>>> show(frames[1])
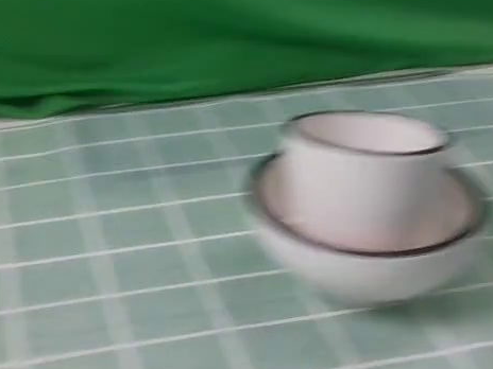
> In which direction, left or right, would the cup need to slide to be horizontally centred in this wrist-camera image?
left
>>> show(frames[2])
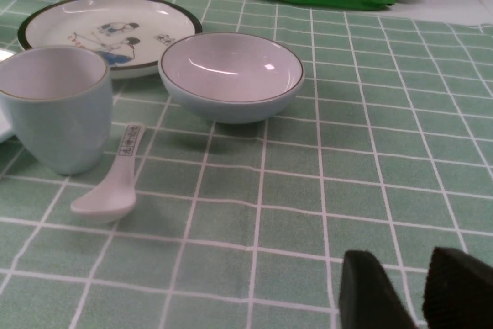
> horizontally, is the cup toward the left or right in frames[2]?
left
